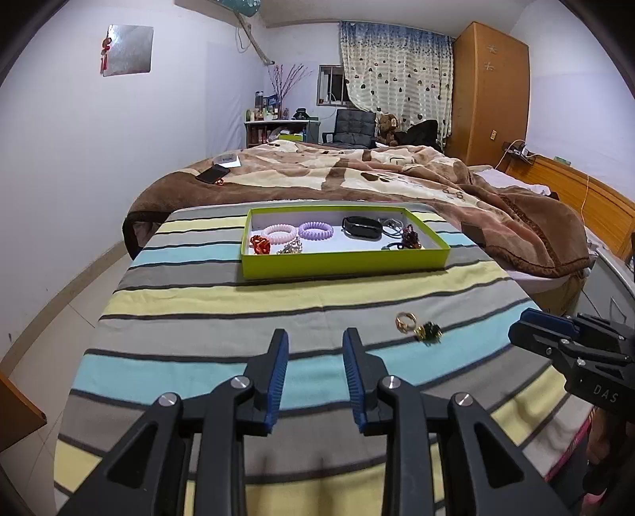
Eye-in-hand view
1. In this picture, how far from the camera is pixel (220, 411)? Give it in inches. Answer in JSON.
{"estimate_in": 2.4}
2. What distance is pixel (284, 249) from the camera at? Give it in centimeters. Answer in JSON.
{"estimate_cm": 31.8}
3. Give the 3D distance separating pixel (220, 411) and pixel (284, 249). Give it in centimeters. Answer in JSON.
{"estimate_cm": 26.7}
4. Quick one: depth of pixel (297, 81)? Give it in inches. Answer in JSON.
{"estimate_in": 86.6}
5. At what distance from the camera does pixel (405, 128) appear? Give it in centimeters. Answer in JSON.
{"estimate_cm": 219.9}
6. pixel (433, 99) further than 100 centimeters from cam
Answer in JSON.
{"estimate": true}
